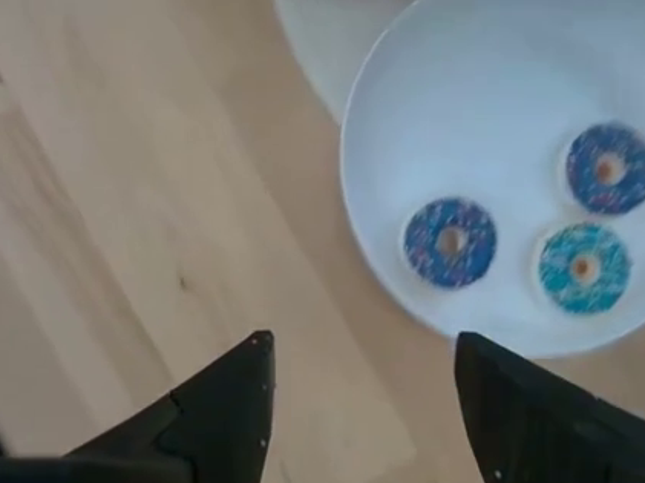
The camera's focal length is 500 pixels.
For alignment with the round white plate at [510, 83], how should the TCP move across and up or down in its own frame?
[A] left 3.5 inches and up 2.1 inches
[B] left 3.5 inches and down 2.1 inches
[C] right 3.5 inches and up 2.1 inches
[D] right 3.5 inches and down 2.1 inches
Answer: C
Quick check: fingertips to the round white plate at [510, 83], along the approach axis, how far?
[A] 2.6 inches
[B] 4.4 inches
[C] 1.6 inches
[D] 7.4 inches
Answer: D
